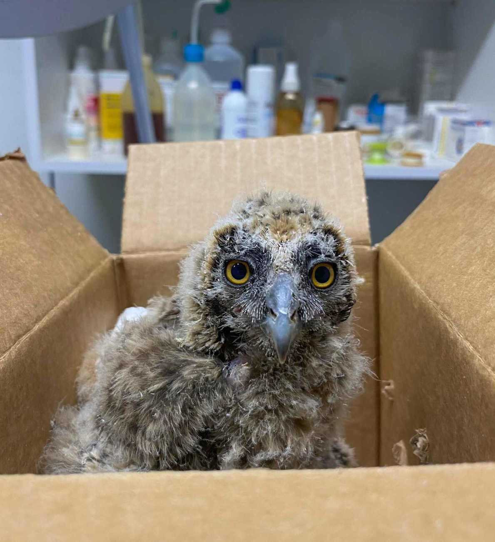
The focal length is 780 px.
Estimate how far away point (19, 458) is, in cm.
79.2
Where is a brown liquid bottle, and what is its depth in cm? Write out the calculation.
Position in the image: (153, 106)
Edges: (126, 155), (150, 56)
Size in pixels = √((150 − 126)² + (155 − 56)²) = 102 px
True size ≈ 18.1 cm
Distance from the camera = focal length × true size ÷ size in pixels = 780 × 18.1 ÷ 102 = 138.4 cm
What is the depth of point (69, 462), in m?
0.81
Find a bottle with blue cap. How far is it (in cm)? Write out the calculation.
Position in the image: (194, 99)
Edges: (193, 43), (194, 140)
Size in pixels = √((194 − 193)² + (140 − 43)²) = 97 px
True size ≈ 16.9 cm
Distance from the camera = focal length × true size ÷ size in pixels = 780 × 16.9 ÷ 97 = 135.9 cm
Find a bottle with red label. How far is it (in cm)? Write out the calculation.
Position in the image: (86, 96)
Edges: (80, 46), (94, 152)
Size in pixels = √((94 − 80)² + (152 − 46)²) = 107 px
True size ≈ 19.3 cm
Distance from the camera = focal length × true size ÷ size in pixels = 780 × 19.3 ÷ 107 = 140.7 cm
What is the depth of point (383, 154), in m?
1.39
